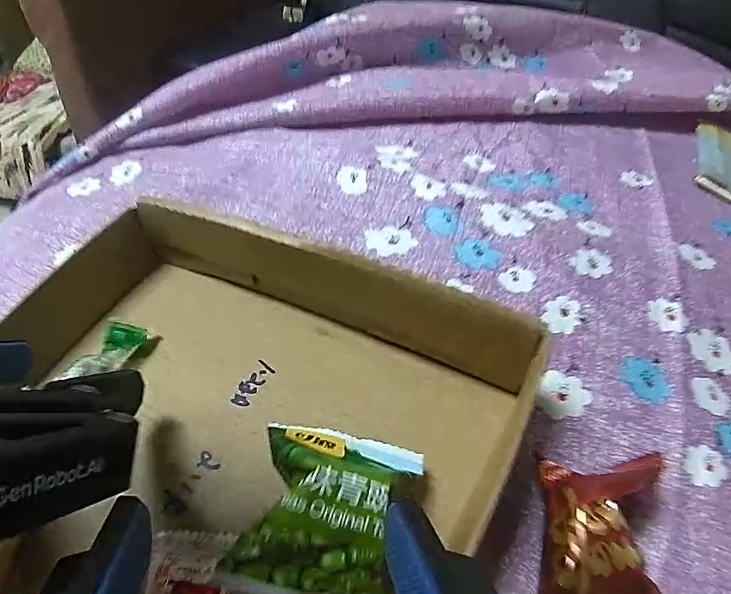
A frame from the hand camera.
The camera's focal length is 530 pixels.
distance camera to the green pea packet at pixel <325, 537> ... 0.129 m
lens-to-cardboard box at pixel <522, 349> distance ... 0.178 m
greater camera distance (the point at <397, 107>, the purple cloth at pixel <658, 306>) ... the point at <397, 107>
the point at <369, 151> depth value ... 0.315 m
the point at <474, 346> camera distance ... 0.189 m
